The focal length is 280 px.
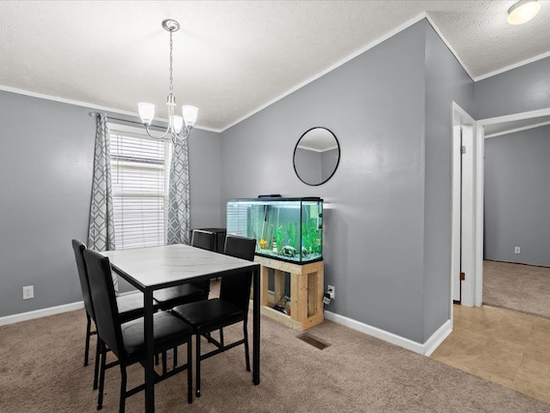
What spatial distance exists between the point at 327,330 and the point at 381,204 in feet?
4.08

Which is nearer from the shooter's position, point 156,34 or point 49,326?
point 156,34

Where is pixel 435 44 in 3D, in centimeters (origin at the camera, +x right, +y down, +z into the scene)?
(126, -127, 221)

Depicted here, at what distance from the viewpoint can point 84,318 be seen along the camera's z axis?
289 cm

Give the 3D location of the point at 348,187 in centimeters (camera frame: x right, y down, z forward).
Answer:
(68, -18, 259)

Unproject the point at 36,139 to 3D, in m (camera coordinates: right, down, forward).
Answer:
(-2.57, -0.72, 2.93)

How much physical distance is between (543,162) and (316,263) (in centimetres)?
486

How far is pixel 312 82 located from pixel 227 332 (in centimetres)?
262

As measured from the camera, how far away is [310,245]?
8.94ft

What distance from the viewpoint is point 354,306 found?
2.57 m

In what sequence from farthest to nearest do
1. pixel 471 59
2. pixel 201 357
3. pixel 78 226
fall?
pixel 78 226 → pixel 471 59 → pixel 201 357

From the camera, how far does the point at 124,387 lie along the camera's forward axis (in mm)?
1368

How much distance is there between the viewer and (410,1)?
189 cm

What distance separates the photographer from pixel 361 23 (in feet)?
6.85

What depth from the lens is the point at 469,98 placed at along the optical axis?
9.49ft

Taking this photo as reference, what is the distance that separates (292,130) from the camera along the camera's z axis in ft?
10.4

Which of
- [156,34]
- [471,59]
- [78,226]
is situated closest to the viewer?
[156,34]

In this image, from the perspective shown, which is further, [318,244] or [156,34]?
[318,244]

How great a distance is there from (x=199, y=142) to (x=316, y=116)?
2.12m

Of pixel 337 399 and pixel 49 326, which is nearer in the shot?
pixel 337 399

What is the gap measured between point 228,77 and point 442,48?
193 centimetres

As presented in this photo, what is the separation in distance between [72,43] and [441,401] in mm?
3578

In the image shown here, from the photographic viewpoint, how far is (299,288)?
100 inches
